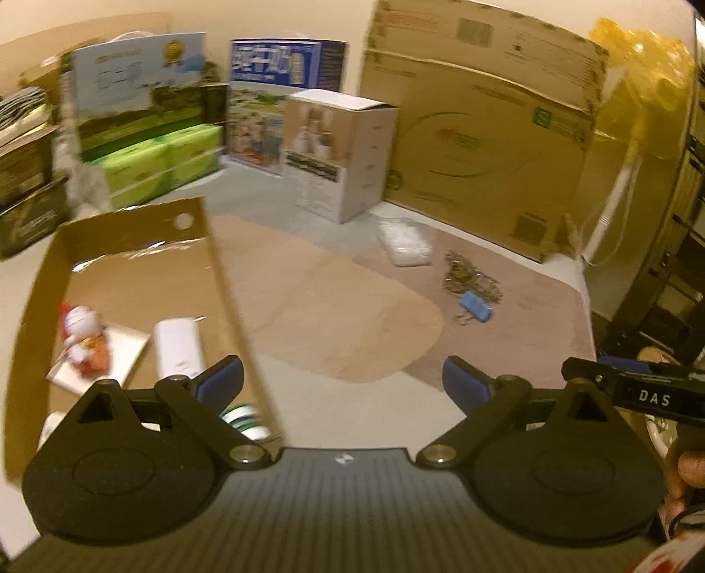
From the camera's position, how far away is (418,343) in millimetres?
336

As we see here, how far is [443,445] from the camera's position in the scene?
6.3 centimetres

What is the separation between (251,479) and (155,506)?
1.9 cm

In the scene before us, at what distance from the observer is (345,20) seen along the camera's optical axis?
934mm

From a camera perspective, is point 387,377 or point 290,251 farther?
point 290,251

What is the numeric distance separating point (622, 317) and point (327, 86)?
3.499 feet

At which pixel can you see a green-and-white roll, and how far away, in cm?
(243, 419), 21.4 cm

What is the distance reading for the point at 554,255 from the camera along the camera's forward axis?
0.535m

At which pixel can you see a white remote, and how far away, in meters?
(179, 348), 0.261 meters

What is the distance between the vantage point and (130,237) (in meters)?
0.368

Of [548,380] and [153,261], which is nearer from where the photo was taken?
[548,380]

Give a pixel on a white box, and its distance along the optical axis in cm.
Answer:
(344,150), 43.5 cm

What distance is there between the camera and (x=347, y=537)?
0.040 metres

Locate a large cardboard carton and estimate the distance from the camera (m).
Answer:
[485,132], 0.443 m

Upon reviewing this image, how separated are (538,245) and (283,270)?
421 millimetres

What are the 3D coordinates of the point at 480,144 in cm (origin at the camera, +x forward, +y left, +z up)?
(45.7, -21.5, 21.3)

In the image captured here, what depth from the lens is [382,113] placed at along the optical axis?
17.67 inches

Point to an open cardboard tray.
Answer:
(212, 265)

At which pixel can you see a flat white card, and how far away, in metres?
(119, 353), 0.257 metres

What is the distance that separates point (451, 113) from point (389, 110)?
9.9cm

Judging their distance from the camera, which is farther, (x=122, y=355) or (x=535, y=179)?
(x=535, y=179)

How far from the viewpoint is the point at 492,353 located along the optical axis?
33.8 cm

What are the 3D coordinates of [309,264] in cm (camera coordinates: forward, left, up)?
(41.7, 4.4, 1.9)
